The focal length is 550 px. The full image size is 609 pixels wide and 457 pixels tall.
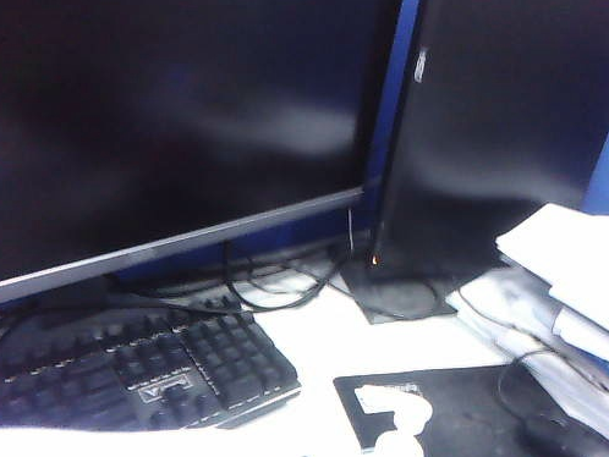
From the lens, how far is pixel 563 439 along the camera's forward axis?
505 millimetres

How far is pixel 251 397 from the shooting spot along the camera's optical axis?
495 mm

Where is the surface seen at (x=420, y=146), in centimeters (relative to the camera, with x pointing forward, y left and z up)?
(64.2, -13.5, 9.7)

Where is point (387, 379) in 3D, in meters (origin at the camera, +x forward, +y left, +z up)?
(0.593, -0.089, -0.164)

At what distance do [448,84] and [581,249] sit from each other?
10.35 inches

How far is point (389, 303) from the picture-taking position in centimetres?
71.4

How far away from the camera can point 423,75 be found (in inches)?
23.46

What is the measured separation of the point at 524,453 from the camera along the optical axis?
52.3 centimetres

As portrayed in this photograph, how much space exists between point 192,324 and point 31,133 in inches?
9.47

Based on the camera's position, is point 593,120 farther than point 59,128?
Yes

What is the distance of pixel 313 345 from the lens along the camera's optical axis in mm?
630

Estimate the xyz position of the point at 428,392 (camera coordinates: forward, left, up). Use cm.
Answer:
(58.3, -13.3, -17.6)

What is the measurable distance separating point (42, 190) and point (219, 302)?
22.8 cm

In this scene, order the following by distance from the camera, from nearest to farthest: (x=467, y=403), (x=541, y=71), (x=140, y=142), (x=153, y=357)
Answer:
(x=140, y=142)
(x=153, y=357)
(x=467, y=403)
(x=541, y=71)

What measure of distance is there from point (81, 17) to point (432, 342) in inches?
19.77

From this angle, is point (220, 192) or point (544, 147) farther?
point (544, 147)

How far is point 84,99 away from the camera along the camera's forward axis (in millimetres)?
390

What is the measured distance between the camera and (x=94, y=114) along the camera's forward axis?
40.0cm

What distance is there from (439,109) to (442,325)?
0.899ft

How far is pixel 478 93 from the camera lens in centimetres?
62.9

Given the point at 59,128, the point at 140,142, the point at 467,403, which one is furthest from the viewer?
the point at 467,403

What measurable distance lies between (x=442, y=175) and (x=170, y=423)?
1.365ft

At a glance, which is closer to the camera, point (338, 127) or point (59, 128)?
point (59, 128)
